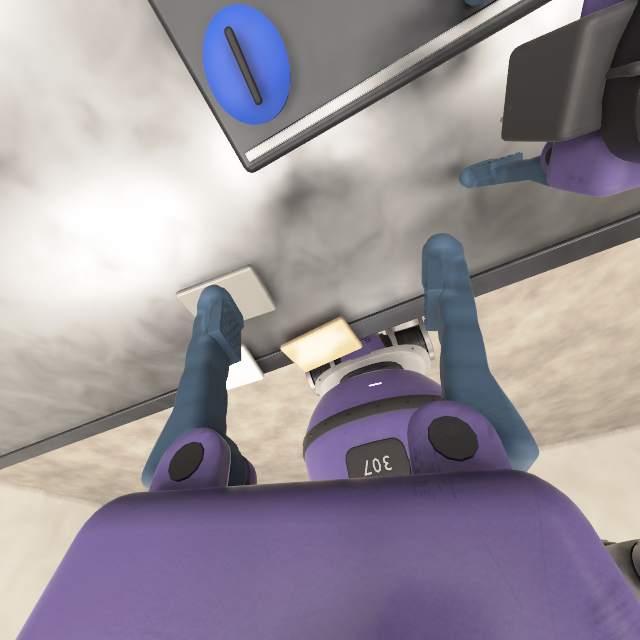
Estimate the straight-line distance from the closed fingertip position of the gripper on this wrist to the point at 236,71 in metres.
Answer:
0.140

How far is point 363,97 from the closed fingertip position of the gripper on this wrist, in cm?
15.5

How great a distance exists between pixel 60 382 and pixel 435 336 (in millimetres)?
1687

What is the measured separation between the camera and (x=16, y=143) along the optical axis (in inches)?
7.71

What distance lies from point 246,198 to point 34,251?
226 millimetres

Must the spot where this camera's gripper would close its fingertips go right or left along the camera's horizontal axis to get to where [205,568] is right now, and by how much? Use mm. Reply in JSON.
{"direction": "left", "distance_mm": 18}

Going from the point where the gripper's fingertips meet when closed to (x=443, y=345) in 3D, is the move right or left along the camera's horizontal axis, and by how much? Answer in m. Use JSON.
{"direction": "right", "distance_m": 0.036}

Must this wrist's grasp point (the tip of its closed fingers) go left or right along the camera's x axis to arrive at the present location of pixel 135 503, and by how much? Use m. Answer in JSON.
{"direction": "left", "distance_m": 0.037}

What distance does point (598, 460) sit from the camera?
8.887ft

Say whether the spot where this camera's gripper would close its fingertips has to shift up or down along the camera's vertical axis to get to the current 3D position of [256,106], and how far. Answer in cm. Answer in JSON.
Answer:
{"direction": "up", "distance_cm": 11.8}

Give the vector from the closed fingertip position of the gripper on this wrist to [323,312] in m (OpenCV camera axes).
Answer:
(0.003, 0.010, 0.194)

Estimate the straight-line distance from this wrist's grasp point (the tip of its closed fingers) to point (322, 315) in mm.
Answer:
198

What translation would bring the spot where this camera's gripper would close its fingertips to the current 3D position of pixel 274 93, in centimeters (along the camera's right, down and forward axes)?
(-3.0, -12.4, 2.2)

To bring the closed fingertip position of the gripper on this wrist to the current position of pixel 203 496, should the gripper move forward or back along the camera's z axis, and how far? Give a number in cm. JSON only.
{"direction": "back", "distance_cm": 8.8}

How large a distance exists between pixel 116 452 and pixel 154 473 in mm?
3186

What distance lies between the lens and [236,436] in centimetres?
229.7

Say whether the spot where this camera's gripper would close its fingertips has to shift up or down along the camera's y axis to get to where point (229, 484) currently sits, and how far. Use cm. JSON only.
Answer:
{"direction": "down", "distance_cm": 6.4}

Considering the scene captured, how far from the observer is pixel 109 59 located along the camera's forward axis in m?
0.171

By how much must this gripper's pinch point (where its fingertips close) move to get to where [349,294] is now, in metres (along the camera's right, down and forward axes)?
(0.036, -0.012, 0.178)

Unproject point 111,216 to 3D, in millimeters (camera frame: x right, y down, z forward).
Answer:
(-198, -98, 235)
